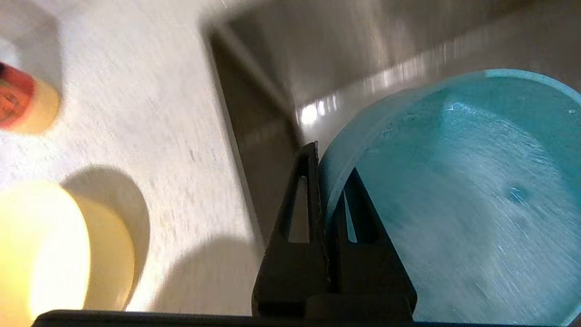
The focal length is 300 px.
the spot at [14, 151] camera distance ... 27.6 centimetres.
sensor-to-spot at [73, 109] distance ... 28.5 centimetres.
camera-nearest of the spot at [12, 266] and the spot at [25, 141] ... The spot at [12, 266].
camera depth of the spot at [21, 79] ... 25.5 centimetres.
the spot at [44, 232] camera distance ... 24.2 centimetres.
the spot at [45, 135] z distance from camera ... 27.2 centimetres.
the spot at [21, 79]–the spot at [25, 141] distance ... 5.6 centimetres.
